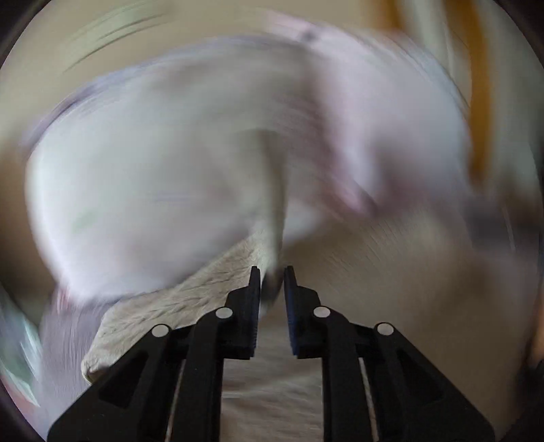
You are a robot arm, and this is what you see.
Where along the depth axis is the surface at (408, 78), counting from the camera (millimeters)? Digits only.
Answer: 246
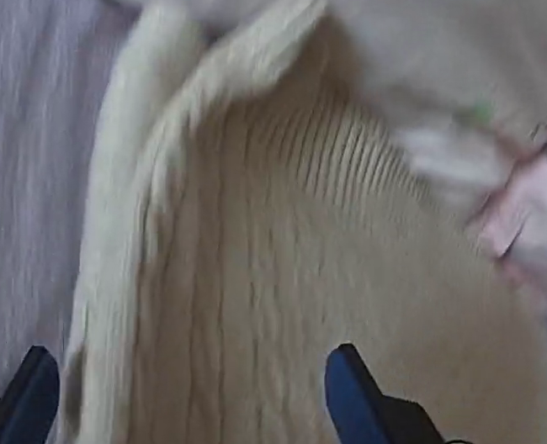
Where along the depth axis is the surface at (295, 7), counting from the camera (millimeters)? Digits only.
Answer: 197
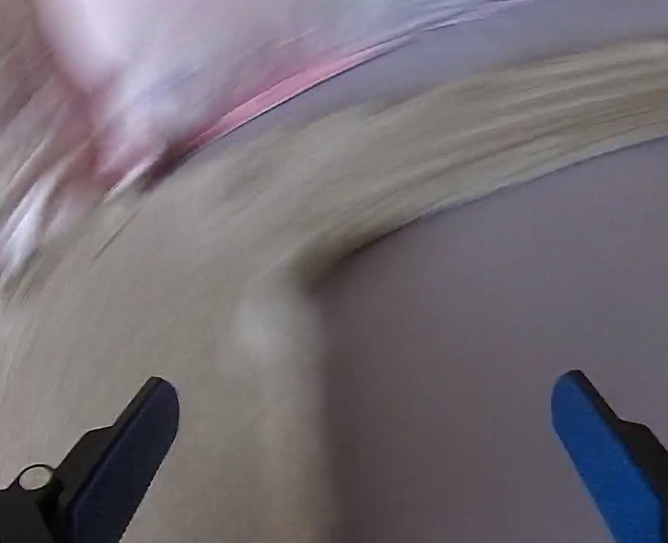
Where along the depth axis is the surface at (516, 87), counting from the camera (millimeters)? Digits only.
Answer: 293
